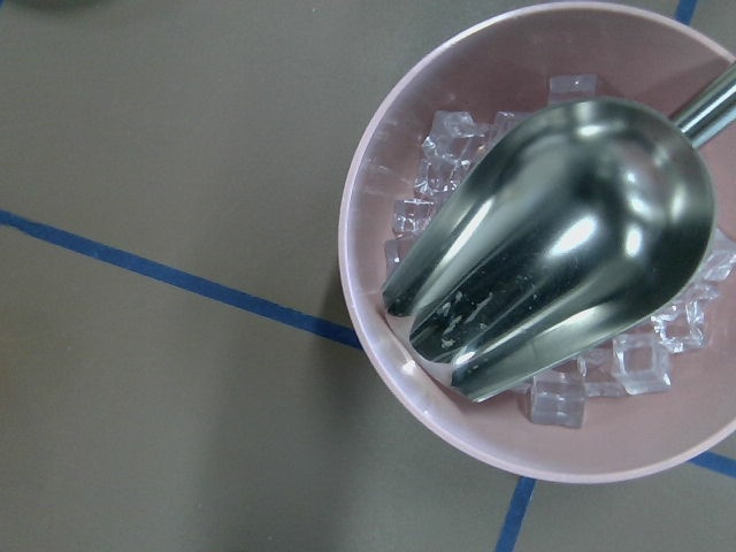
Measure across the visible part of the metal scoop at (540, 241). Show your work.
Physical span ≈ 14.5 cm
Edges: (390, 317), (702, 161)
Span in pixels = sqrt((702 - 390)^2 + (317 - 161)^2) = 349 px
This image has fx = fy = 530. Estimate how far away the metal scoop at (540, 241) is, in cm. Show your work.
Distance = focal length * physical span / span in pixels = 530 * 14.5 / 349 = 22.0 cm
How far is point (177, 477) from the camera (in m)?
0.32
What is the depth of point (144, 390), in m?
0.32
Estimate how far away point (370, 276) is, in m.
0.26
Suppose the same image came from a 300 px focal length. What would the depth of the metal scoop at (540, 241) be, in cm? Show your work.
Distance = focal length * physical span / span in pixels = 300 * 14.5 / 349 = 12.5 cm
